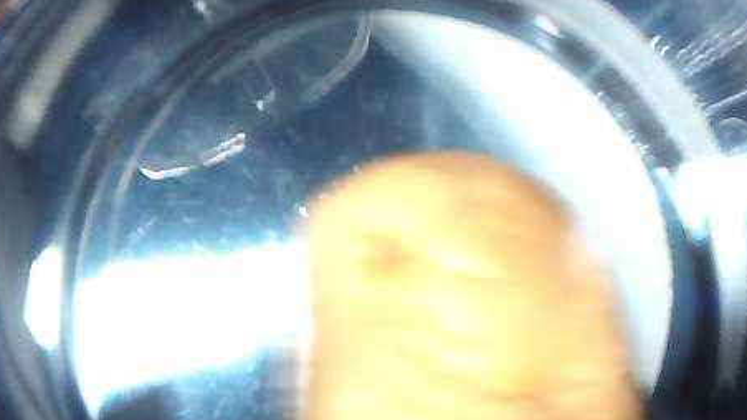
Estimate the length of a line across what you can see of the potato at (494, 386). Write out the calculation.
Physical size ~ 4.1 cm
Edge pixels: (311, 386), (633, 386)
Size in the image = 633 - 311 = 322 px
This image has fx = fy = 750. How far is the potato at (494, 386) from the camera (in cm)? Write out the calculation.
Distance from the camera = focal length * physical size / size in the image = 750 * 4.1 / 322 = 9.5 cm
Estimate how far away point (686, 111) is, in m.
0.139
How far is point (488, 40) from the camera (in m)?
0.154
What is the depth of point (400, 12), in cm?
15.3
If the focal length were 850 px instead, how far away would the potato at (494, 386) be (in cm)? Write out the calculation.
Distance from the camera = focal length * physical size / size in the image = 850 * 4.1 / 322 = 10.8 cm
